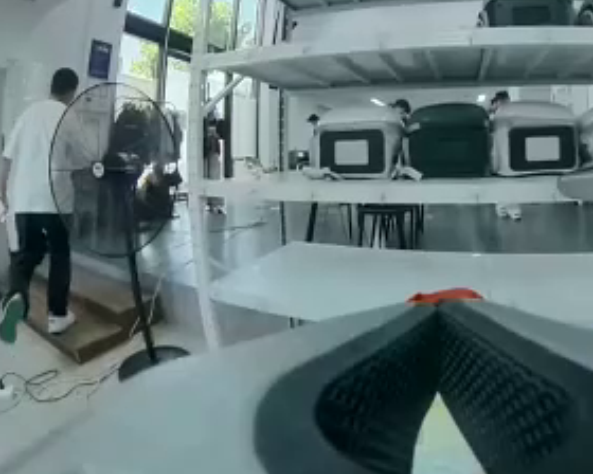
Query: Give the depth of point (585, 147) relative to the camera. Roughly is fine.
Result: 68 centimetres.
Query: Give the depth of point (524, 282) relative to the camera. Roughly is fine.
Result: 95 centimetres.
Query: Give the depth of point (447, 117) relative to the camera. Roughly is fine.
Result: 85 centimetres.
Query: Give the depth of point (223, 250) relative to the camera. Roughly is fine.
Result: 344 centimetres.
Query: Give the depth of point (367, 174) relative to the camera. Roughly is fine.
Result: 100 centimetres.
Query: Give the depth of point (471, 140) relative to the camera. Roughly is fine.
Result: 84 centimetres.
